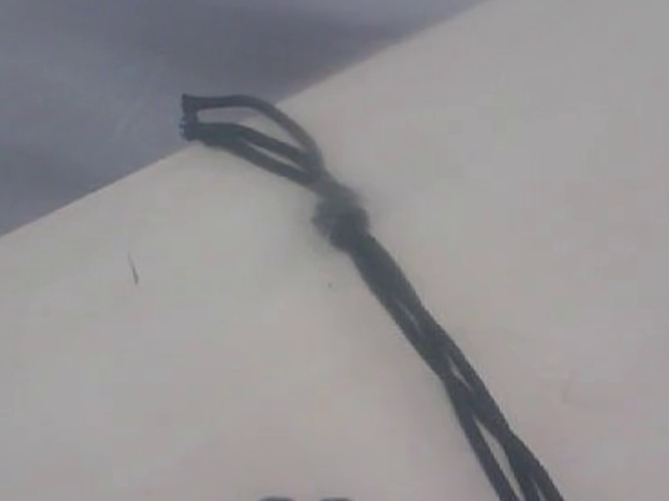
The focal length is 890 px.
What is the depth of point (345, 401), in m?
0.46
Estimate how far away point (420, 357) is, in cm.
46.7
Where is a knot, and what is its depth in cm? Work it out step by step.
Location: (339, 217)
Opposite edges: (319, 230), (354, 195)
Span in pixels = √((354 − 319)² + (230 − 195)²) = 49 px
Physical span ≈ 2.9 cm
Depth = focal length × physical span / span in pixels = 890 × 2.9 / 49 = 52.7 cm
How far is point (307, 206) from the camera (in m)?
0.55
